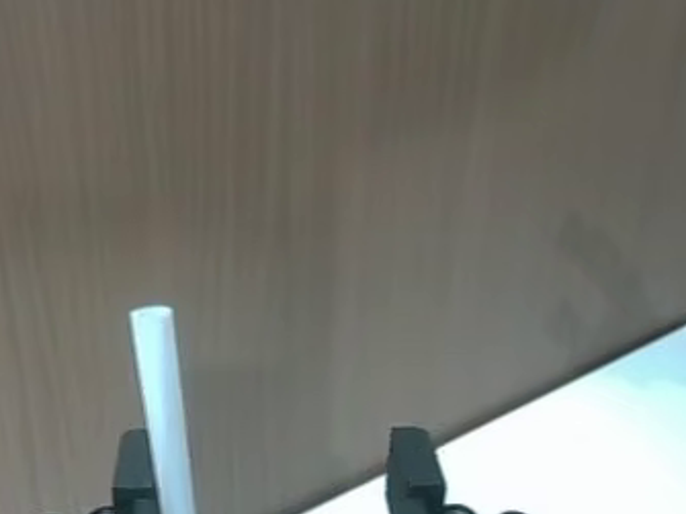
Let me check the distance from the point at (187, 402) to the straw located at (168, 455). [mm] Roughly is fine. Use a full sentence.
Measured in 3D, the distance from the point at (187, 402) to the straw located at (168, 455) is 185 mm.
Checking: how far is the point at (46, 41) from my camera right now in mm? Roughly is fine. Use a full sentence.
The point at (46, 41) appears at a camera distance of 244 mm.
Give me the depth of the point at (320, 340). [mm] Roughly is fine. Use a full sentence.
The estimated depth of the point at (320, 340) from the camera is 374 mm.
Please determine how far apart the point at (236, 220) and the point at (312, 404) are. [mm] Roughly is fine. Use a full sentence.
In the real scene, the point at (236, 220) and the point at (312, 404) are separated by 113 mm, point to point.
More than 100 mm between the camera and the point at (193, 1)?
Yep
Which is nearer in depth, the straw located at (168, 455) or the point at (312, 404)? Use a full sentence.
In the depth comparison of the straw located at (168, 455) and the point at (312, 404), the closer one is the straw located at (168, 455).
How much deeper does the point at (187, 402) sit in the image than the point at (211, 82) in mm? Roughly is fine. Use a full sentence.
Seen from the camera, the point at (187, 402) lies further off than the point at (211, 82) by about 45 mm.
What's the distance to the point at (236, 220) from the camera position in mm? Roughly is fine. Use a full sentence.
From the viewpoint of this photo, the point at (236, 220) is 318 mm away.
